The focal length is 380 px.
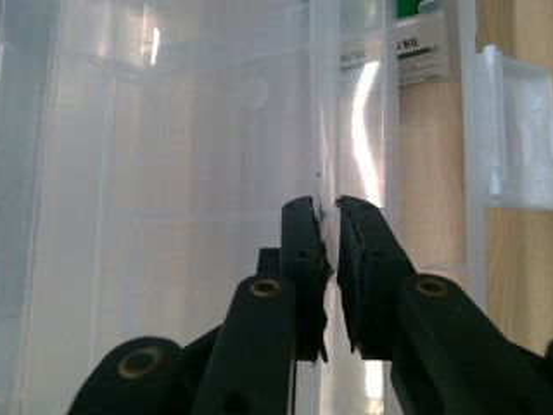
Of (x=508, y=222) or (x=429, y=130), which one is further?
(x=429, y=130)

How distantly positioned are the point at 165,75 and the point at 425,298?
221 millimetres

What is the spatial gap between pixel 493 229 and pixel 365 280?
0.186m

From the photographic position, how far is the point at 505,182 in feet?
0.465

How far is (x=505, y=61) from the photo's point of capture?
0.525 feet

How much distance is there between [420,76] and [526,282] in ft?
0.466

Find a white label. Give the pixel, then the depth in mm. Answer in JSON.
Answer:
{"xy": [406, 52], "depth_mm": 210}

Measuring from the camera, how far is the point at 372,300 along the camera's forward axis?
0.077m

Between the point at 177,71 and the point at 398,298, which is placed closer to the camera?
the point at 398,298

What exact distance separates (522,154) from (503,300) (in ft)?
0.316

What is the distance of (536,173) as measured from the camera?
170 millimetres

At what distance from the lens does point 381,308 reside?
77mm

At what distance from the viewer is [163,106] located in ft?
0.785

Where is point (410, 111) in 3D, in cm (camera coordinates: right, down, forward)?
(9.3, -6.7, 25.6)

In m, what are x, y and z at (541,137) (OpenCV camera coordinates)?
(0.124, -0.033, 0.170)

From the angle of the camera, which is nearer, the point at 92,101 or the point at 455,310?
the point at 455,310

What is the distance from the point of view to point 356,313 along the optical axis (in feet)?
0.264

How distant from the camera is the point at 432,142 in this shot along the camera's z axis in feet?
0.811
